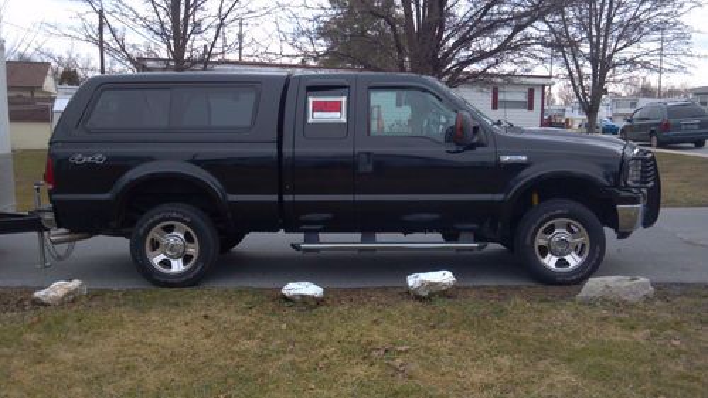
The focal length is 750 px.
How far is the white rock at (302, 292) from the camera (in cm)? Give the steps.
Endpoints: (280, 292), (324, 290)
True span ≈ 35.1 cm
Span in the image = sqrt((324 - 280)^2 + (292 - 290)^2) = 44 px
Distance = focal length * true span / span in the image = 750 * 35.1 / 44 = 598.3 cm
